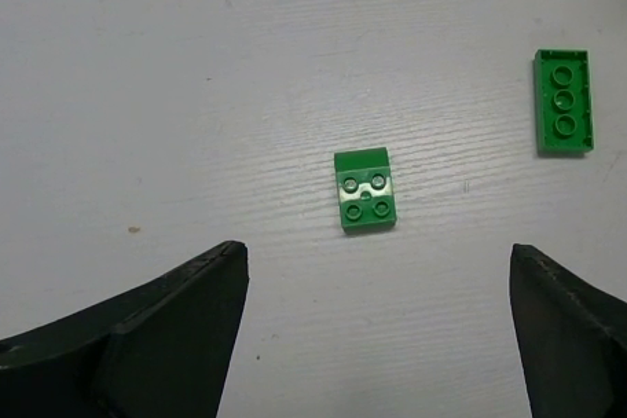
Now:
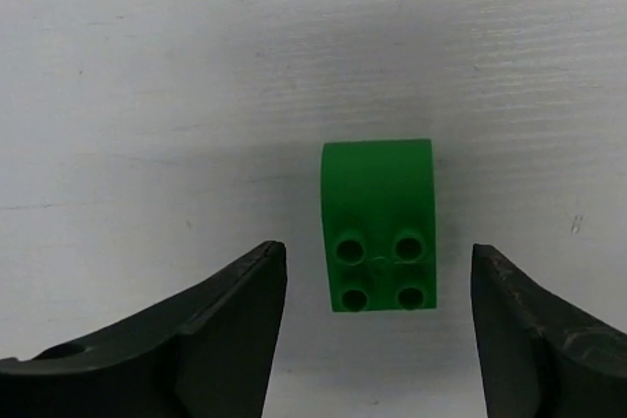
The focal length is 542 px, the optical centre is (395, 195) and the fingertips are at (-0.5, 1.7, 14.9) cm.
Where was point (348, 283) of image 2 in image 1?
[349, 203]
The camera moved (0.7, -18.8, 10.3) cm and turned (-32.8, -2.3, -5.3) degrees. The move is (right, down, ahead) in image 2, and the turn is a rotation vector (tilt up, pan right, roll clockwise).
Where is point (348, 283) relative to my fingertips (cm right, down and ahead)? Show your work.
Same point in image 1: (349, 203)
Lens distortion: small
Corrected for the turn = (349, 203) rotated by (32.8, 2.3, 5.3) degrees = (381, -147)
Disparity in y = -147 − 283 = -430 px
Pixels from centre = -147 − 195 = -342 px
Depth = (focal length × move down − pixels from centre × move ahead) ÷ disparity = (542 × (-18.8) − (-342) × 10.3) ÷ (-430) = (-10189.6 − (-3522.6)) ÷ (-430) = -6667 ÷ (-430) = 15.5 cm
Right of the camera = (x − centre x) × depth ÷ focal length = (348 − 395) × 15.5 ÷ 542 = -1.3 cm
Down from the camera = (y − centre y) × depth ÷ focal length = (283 − 195) × 15.5 ÷ 542 = 2.5 cm
Offset = (right, down, depth) − fingertips = (-1.3, 2.5, 15.5) − (-0.5, 1.7, 14.9) = (-0.8, 0.8, 0.6) cm
Between the fingers? yes
